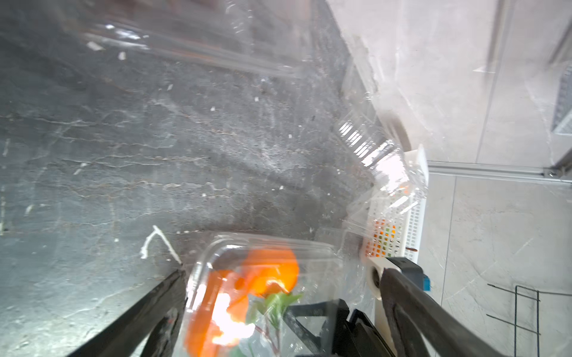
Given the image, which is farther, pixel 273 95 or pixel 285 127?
pixel 285 127

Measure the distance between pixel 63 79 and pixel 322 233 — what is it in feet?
1.205

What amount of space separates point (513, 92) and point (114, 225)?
652mm

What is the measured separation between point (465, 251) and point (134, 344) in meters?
0.870

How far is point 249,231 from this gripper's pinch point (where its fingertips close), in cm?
15.5

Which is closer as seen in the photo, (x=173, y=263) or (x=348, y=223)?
(x=173, y=263)

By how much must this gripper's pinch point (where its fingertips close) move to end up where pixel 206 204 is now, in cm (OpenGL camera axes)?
(-7.8, 2.0, -10.2)

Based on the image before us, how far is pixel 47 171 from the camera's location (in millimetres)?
120

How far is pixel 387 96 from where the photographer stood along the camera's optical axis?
0.512 m

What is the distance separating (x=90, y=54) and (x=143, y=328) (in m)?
0.156

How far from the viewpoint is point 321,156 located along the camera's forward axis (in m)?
0.350

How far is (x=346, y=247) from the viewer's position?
468mm

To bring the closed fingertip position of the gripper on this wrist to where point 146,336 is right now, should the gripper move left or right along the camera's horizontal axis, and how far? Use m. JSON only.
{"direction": "left", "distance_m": 0.052}

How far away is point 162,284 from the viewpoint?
8.1cm

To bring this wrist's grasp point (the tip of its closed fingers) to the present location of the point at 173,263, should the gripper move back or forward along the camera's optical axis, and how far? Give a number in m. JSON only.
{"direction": "forward", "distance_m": 0.084}

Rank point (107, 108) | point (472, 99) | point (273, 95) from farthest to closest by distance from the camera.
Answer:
1. point (472, 99)
2. point (273, 95)
3. point (107, 108)

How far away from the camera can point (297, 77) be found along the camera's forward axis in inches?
11.17

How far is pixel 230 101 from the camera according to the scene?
208 millimetres

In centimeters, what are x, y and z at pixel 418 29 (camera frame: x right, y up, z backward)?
(22.9, 22.7, -34.4)

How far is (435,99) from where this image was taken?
18.56 inches

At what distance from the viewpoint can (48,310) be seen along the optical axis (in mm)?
125

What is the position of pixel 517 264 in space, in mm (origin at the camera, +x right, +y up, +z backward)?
(656, -250, -566)

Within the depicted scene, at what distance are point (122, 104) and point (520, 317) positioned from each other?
3.062 feet

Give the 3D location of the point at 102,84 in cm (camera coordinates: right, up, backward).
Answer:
(-12.3, 5.4, -13.5)

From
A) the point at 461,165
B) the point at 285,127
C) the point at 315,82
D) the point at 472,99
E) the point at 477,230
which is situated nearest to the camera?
the point at 285,127

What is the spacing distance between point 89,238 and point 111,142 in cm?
6.3

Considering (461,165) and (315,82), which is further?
(461,165)
